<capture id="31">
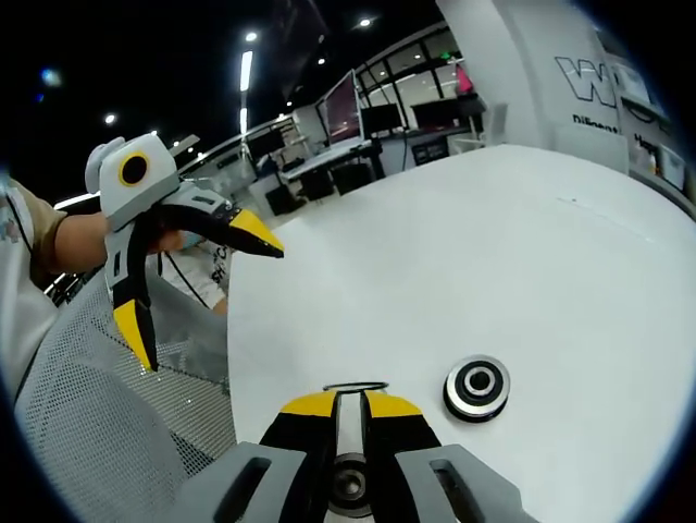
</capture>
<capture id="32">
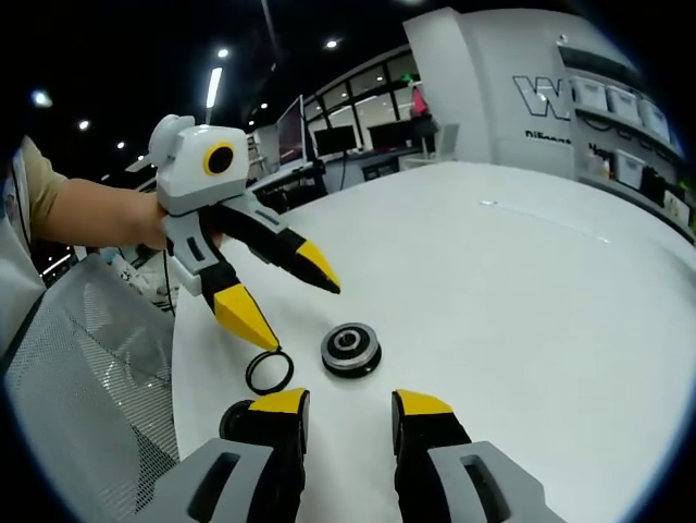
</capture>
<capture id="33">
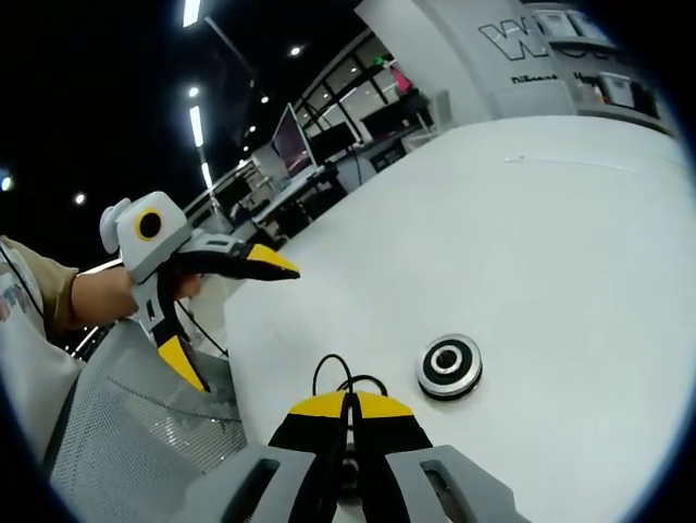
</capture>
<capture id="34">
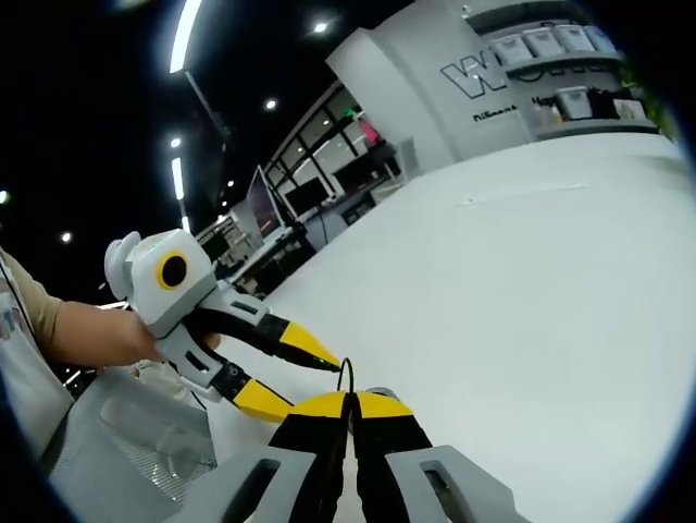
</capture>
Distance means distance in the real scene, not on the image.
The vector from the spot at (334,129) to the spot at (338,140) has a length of 19.5 cm.
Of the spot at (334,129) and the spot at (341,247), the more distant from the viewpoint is the spot at (334,129).
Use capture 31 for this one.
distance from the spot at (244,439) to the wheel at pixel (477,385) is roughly 17.8 cm
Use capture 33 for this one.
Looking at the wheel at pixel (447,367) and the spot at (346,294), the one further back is the spot at (346,294).
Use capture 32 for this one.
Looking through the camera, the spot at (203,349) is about 21.1 cm away.
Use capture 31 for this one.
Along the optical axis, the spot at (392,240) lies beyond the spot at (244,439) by 17.8 cm.
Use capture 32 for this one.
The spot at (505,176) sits 57.8 cm from the camera.
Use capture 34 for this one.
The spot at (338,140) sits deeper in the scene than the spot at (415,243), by 273.6 cm.
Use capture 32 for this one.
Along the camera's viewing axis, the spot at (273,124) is 391.9 cm out.
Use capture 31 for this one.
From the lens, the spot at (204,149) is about 346.5 cm away.
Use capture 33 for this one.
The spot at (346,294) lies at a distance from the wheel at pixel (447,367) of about 16.8 cm.
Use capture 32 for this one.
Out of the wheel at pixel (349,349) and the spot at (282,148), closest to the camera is the wheel at pixel (349,349).
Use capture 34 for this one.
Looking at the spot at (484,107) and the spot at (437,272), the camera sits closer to the spot at (437,272).
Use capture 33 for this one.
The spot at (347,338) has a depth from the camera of 21.1 cm.
